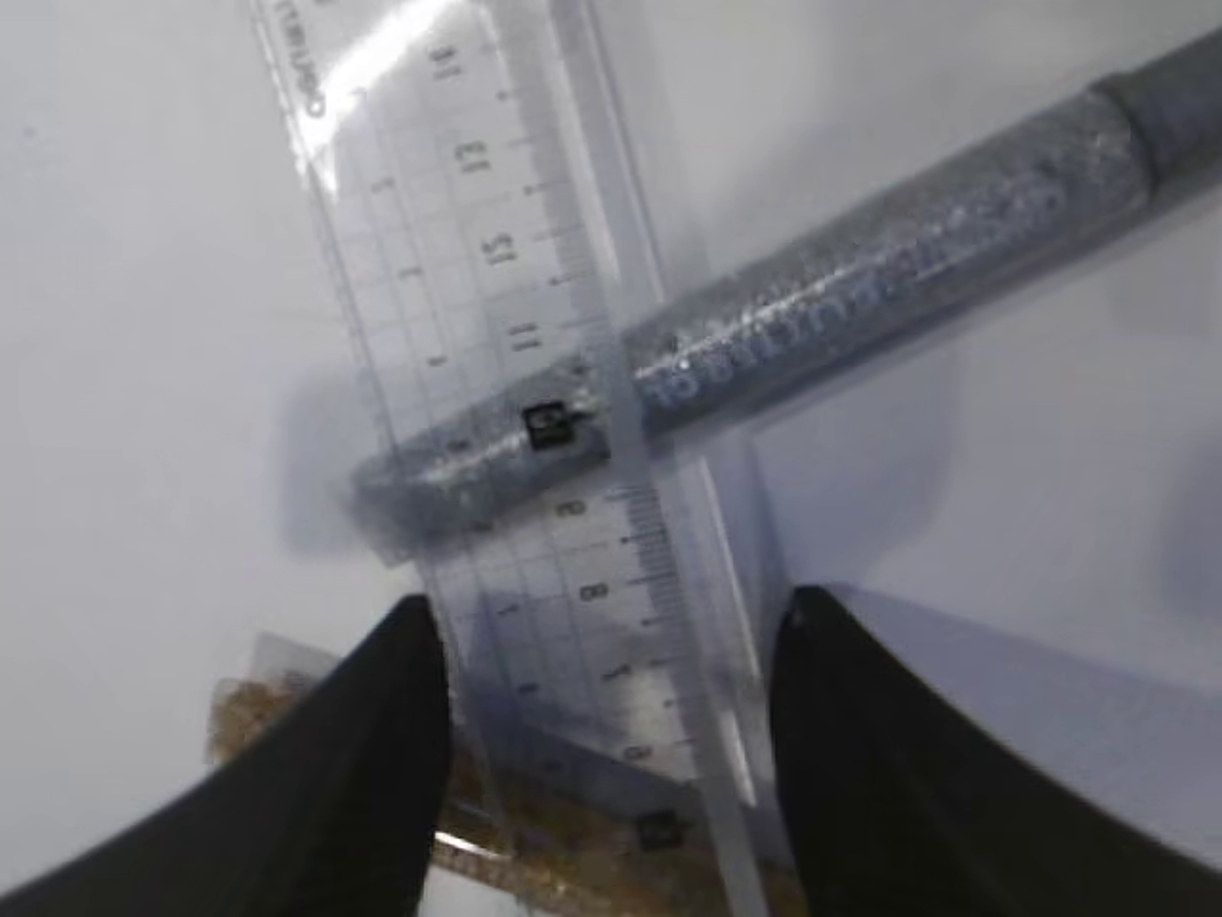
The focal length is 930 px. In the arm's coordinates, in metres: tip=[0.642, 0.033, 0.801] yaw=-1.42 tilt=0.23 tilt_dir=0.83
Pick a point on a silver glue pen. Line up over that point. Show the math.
Silver glue pen: pixel (860, 268)
Where the gripper would land: (606, 619)
Error right in the image ≈ 0.028 m
Error up in the image ≈ 0.046 m
Image right, in the arm's axes = (cos(yaw), sin(yaw)) = (cos(-1.42), sin(-1.42)) = (0.150, -0.989)
Image up, in the arm's axes = (-sin(yaw), cos(yaw)) = (0.989, 0.150)
Move = error right × image right + error up × image up = 0.028 × (0.150, -0.989) + 0.046 × (0.989, 0.150) = (0.050, -0.021) m
New position = tip + move = (0.642, 0.033) + (0.050, -0.021) = (0.692, 0.012) m
Length of the move = √(0.050² + (-0.021)²) = 0.054 m
Lined up to begin with (within 0.02 m)? 0.054 ≥ 0.02, so no
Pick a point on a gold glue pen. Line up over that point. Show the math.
Gold glue pen: pixel (480, 824)
Where the gripper would land: (606, 619)
Error right in the image ≈ -0.015 m
Error up in the image ≈ -0.025 m
Image right, in the arm's axes = (cos(yaw), sin(yaw)) = (cos(-1.42), sin(-1.42)) = (0.150, -0.989)
Image up, in the arm's axes = (-sin(yaw), cos(yaw)) = (0.989, 0.150)
Move = error right × image right + error up × image up = -0.015 × (0.150, -0.989) + (-0.025) × (0.989, 0.150) = (-0.027, 0.011) m
New position = tip + move = (0.642, 0.033) + (-0.027, 0.011) = (0.615, 0.044) m
Length of the move = √((-0.027)² + 0.011²) = 0.029 m
Lined up to begin with (within 0.02 m)? 0.029 ≥ 0.02, so no
